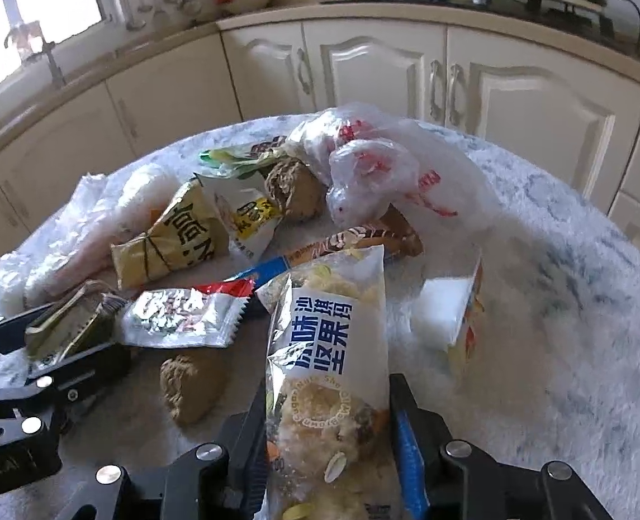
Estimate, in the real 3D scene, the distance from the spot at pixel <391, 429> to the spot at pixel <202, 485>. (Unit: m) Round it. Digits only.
0.05

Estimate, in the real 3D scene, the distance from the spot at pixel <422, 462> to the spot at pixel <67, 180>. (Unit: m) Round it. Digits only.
1.11

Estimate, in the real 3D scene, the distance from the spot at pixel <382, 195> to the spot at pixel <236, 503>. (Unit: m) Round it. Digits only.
0.13

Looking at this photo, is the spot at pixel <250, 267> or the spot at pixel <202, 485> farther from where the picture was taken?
spot at pixel <250, 267>

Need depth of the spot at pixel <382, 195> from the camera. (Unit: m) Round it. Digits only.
0.15

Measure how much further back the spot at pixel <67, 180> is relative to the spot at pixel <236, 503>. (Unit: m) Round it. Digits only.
0.74

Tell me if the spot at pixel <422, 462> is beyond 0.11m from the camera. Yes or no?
No.

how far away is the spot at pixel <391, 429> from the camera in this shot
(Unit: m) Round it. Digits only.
0.09

